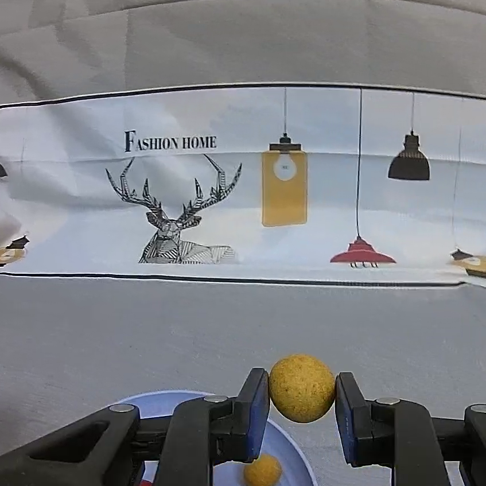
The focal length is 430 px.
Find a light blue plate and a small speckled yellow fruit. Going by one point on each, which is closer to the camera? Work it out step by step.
Light blue plate: pixel (299, 482), depth ~ 27.8 cm
Small speckled yellow fruit: pixel (302, 383), depth ~ 13.6 cm
Compare the depths: 13.6 < 27.8
Answer: small speckled yellow fruit
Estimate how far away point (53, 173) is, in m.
0.529
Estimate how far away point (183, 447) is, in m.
0.075
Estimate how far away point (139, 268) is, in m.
0.496
